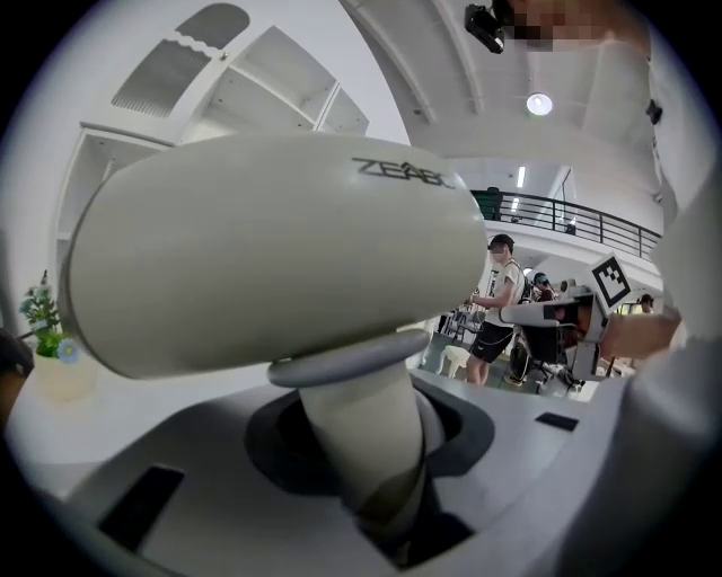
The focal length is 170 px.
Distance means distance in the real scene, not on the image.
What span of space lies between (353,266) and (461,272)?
0.147ft

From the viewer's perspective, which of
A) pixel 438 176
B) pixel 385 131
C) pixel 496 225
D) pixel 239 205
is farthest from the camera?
pixel 496 225

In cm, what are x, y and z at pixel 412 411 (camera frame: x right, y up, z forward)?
(2.0, -5.4, 6.3)

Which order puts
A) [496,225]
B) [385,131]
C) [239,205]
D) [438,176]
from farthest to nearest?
[496,225] > [385,131] > [438,176] > [239,205]

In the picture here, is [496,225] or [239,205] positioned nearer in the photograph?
[239,205]

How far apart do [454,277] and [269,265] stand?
0.064 m

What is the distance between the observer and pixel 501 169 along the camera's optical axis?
354.1 cm

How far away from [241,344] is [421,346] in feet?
0.208

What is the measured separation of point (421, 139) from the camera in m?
3.869

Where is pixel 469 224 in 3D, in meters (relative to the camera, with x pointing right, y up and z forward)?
(0.044, 0.026, 0.062)

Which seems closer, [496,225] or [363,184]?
[363,184]

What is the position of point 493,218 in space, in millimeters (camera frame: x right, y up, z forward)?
(3243, 1764, 3539)

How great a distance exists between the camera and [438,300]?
6.5cm

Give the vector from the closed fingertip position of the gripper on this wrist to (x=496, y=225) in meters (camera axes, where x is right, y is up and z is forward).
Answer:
(3.030, 1.481, 3.126)

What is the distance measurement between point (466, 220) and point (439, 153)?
6.034 meters

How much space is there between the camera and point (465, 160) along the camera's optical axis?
392.3cm

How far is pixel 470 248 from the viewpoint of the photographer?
6.3 cm

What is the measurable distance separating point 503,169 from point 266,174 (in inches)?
248.34

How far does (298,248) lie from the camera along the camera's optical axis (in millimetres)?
44

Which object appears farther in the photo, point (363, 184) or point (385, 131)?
point (385, 131)

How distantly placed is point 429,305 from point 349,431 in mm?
60

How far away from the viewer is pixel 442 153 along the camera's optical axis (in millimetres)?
4025

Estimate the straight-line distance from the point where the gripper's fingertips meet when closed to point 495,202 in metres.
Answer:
5.205

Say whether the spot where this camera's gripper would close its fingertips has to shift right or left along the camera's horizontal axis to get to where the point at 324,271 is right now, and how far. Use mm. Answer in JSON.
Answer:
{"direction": "left", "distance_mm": 19}

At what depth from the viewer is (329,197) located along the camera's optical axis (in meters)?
0.045

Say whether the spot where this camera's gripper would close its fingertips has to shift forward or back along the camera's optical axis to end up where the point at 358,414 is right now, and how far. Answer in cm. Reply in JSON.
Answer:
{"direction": "back", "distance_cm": 5.4}

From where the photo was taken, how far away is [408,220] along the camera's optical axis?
53 millimetres
